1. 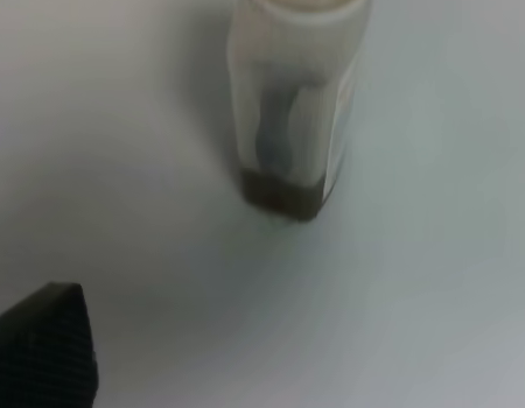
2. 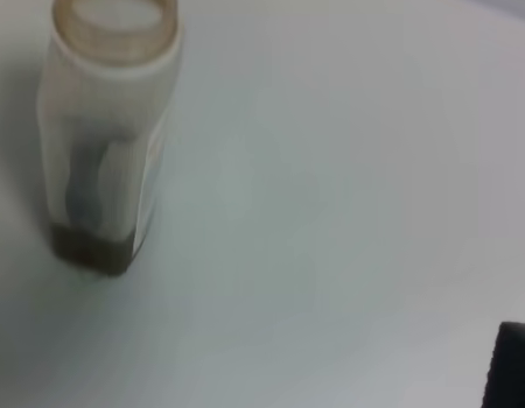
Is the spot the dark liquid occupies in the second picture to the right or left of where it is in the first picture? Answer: left
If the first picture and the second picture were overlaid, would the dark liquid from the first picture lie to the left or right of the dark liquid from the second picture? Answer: right
